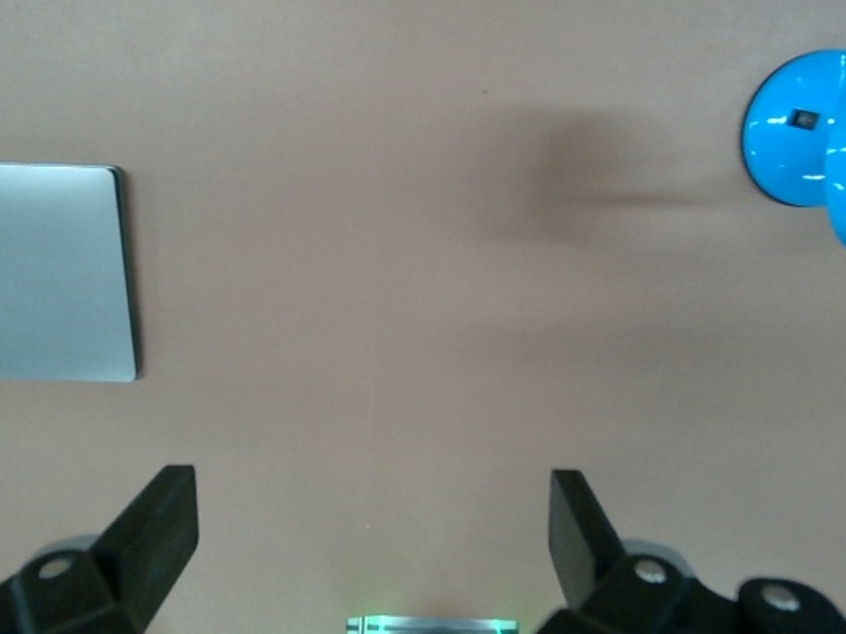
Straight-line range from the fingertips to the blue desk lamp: 32.0 centimetres.
